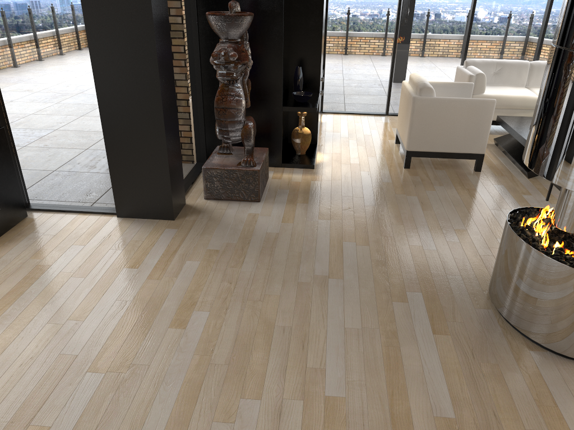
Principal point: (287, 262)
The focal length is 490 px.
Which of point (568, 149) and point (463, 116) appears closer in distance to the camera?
point (568, 149)

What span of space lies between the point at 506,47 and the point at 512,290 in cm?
544

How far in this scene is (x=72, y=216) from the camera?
4.11 meters

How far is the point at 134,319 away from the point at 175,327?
0.26 m

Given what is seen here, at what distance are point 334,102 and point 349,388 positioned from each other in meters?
5.88

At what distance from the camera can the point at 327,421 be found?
225cm

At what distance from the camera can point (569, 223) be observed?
2583 mm

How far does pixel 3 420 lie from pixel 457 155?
4.65 meters

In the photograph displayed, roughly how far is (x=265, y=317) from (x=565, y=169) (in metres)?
1.74

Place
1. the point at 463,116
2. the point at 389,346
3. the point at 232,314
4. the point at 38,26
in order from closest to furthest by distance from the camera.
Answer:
the point at 389,346 → the point at 232,314 → the point at 38,26 → the point at 463,116

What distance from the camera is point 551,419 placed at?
89.7 inches

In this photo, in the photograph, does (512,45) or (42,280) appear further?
(512,45)

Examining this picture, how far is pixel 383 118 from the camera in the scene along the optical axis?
727 cm

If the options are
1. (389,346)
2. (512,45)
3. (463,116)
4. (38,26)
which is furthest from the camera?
(512,45)

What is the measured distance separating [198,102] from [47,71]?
1.60m

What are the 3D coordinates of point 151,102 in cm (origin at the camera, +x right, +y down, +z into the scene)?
(-99, -117, 362)

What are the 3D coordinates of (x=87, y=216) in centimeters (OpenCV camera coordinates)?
(-166, -38, 412)

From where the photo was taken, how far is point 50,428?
7.18ft

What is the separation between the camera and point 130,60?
11.5 ft

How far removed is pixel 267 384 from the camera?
2.44 m

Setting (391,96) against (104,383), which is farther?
(391,96)

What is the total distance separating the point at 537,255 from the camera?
8.51ft

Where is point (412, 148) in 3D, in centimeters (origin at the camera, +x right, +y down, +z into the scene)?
(132, -120, 521)
